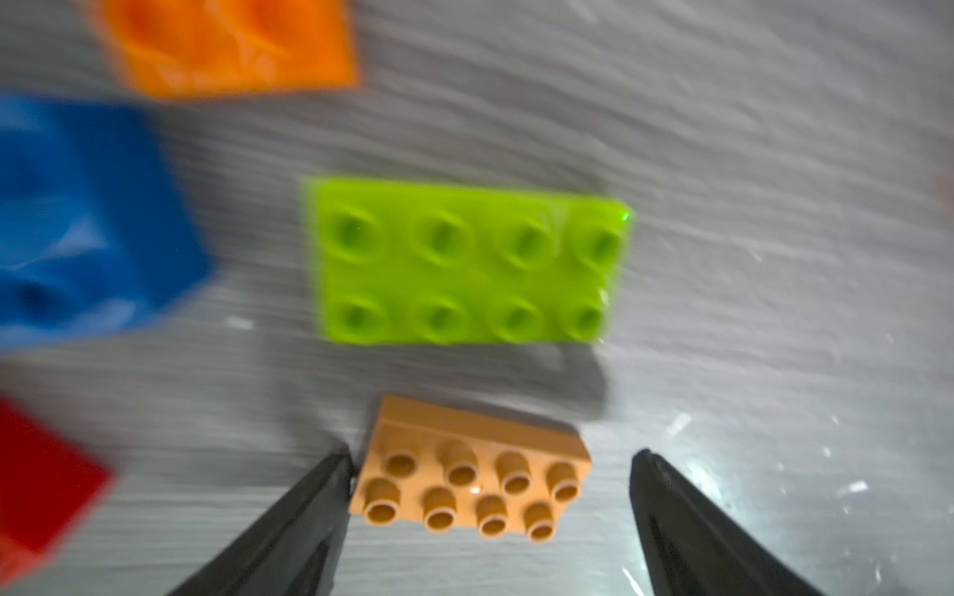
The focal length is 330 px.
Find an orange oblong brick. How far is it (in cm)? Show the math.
Position in the image: (498, 475)
Endpoints: (368, 454), (575, 498)
Apparent size = sqrt((575 - 368)^2 + (498 - 454)^2) = 212 px
Actual size ≈ 6.3 cm
Distance = focal length * actual size / apparent size = 330 * 6.3 / 212 = 9.8 cm
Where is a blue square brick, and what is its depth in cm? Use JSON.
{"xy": [101, 249], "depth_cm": 4.7}
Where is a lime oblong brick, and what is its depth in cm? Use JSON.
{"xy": [435, 263], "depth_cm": 6.4}
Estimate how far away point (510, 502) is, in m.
0.100
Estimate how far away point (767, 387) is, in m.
0.112
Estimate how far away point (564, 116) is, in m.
0.069
